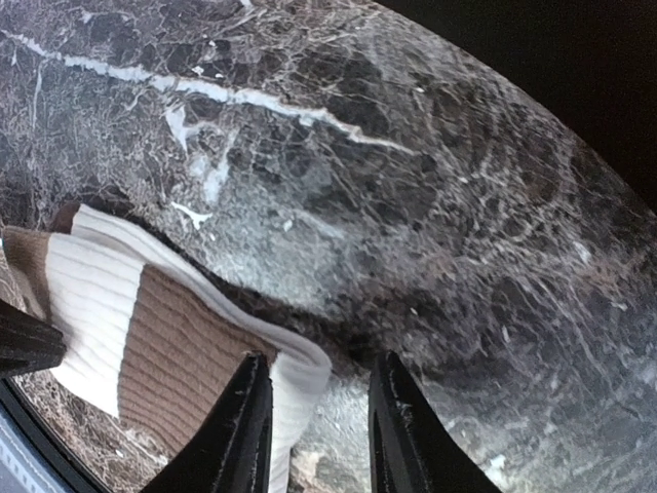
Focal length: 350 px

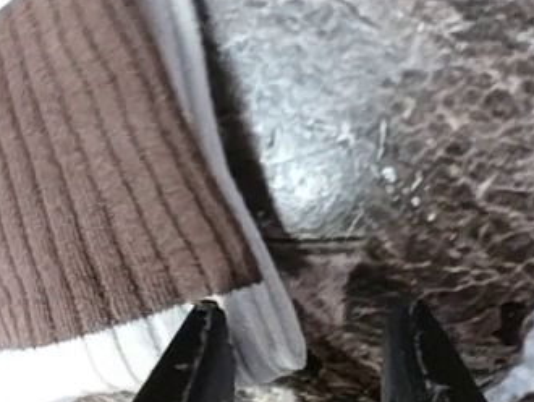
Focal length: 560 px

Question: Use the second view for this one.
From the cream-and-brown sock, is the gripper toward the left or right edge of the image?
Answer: right

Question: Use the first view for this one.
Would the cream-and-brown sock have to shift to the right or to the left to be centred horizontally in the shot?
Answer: right

